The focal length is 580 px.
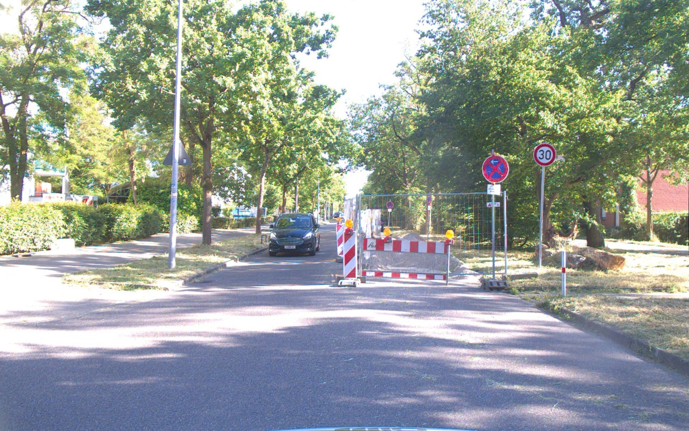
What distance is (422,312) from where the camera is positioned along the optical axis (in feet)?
31.0

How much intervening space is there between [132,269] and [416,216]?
3906 cm

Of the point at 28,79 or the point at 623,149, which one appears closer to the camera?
the point at 623,149

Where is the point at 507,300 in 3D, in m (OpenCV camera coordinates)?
(3.02, 1.61, 11.11)

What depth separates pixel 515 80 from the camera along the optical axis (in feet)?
65.4

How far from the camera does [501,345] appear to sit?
7.13 metres

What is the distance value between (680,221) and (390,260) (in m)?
27.1

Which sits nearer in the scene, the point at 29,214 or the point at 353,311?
the point at 353,311

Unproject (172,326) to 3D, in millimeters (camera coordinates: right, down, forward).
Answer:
(-2543, 1556, 8284)

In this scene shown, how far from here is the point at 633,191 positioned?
41.8 meters

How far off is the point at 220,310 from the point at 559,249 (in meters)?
11.5

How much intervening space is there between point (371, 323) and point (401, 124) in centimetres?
3890

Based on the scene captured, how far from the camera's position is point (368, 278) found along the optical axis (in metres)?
14.3

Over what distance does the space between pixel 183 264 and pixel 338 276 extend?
489 cm

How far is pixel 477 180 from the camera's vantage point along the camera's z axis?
86.5 ft

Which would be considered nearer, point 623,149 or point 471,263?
point 471,263

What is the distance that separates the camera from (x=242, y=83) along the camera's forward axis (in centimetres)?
1977

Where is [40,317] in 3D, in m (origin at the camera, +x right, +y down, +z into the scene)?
(-4.94, 1.60, 9.22)

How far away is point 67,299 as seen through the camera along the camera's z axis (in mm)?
10897

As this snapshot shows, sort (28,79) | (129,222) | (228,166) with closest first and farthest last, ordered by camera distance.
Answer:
(28,79)
(129,222)
(228,166)

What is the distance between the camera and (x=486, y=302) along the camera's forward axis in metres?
10.8

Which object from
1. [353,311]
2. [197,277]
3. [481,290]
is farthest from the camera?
[197,277]

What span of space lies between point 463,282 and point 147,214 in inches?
764
